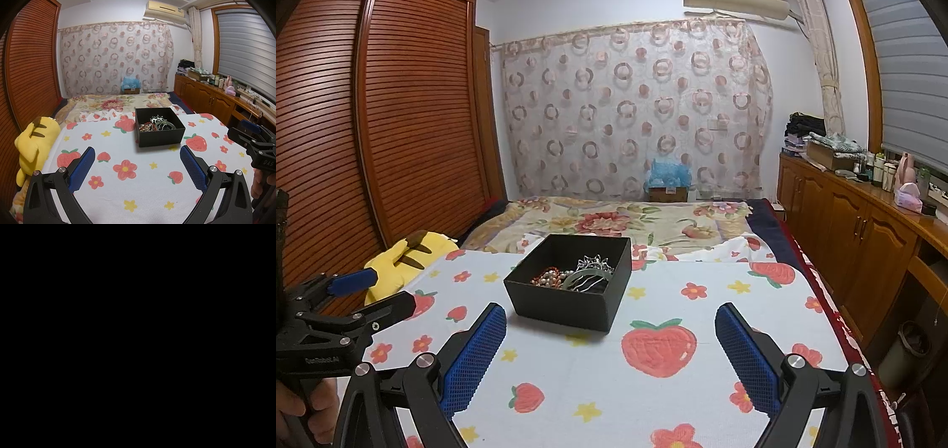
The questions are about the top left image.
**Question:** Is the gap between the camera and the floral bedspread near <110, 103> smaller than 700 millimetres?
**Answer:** No.

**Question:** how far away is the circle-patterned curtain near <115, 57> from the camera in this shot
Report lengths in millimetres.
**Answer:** 1746 millimetres.

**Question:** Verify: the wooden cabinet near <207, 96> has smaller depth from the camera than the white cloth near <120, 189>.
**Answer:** No.

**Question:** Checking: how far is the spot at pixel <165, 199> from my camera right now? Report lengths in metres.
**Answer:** 0.157 metres.

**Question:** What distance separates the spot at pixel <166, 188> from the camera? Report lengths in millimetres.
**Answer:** 180 millimetres.

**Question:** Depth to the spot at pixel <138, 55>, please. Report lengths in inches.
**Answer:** 71.6 inches.

